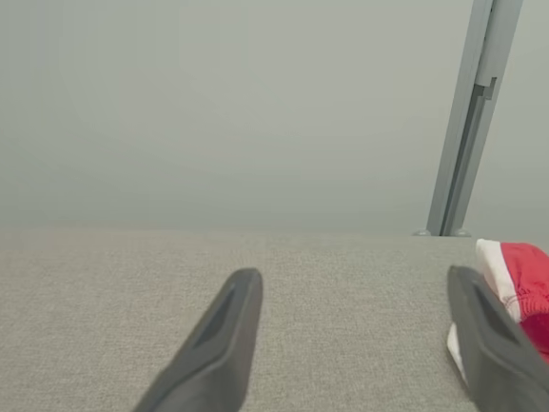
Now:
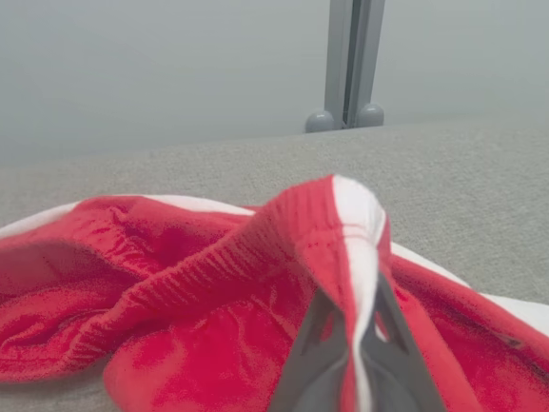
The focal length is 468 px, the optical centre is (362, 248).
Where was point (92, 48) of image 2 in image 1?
[278, 170]
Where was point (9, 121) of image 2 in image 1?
[211, 211]
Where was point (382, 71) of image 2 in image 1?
[473, 206]
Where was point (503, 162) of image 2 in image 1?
out of view
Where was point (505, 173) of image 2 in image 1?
out of view
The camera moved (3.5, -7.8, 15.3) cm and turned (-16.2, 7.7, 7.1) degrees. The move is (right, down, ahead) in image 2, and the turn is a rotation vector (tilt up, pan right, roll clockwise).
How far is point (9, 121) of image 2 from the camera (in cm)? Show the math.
Match in image 1: (211, 211)
Lens distortion: too large to triangulate
Depth by eye ~ 48.6 cm
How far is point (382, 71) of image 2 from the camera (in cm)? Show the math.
Match in image 1: (473, 206)
Lens distortion: small
Corrected for the turn = (473, 206) rotated by (16.2, -7.7, -7.1) degrees = (399, 57)
Shift in x = 399 - 382 = 17 px
Pixels from centre = 399 - 362 = 37 px
Depth = (focal length * move right - pixels from centre * move ahead) / shift = (468 * 3.5 - 37 * 15.3) / 17 = (1638 - 566.1) / 17 = 1071.9 / 17 = 63.1 cm
